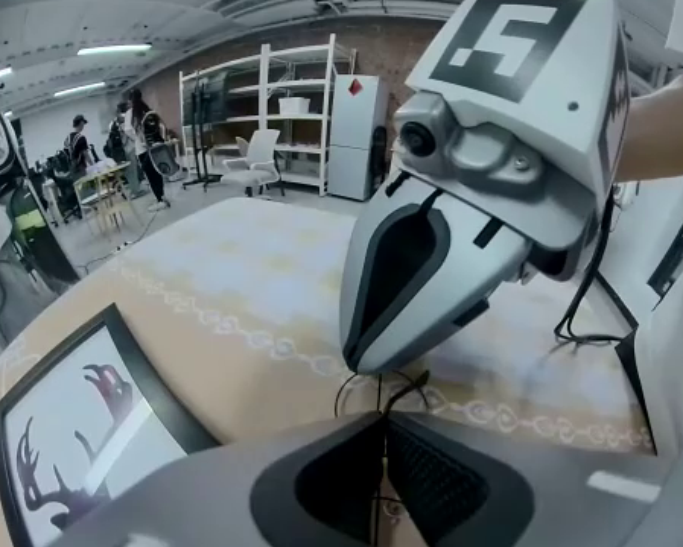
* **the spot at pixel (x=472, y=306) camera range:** 0.099 m.
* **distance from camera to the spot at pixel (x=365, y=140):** 2.690 m.
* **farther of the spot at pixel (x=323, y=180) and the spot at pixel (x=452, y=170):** The spot at pixel (x=323, y=180).
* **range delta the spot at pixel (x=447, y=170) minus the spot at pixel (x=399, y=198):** -0.023 m.
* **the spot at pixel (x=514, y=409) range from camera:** 0.107 m.
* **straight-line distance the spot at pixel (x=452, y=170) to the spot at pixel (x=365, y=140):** 3.052 m.
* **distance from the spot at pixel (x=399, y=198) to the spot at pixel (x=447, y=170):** 0.033 m.
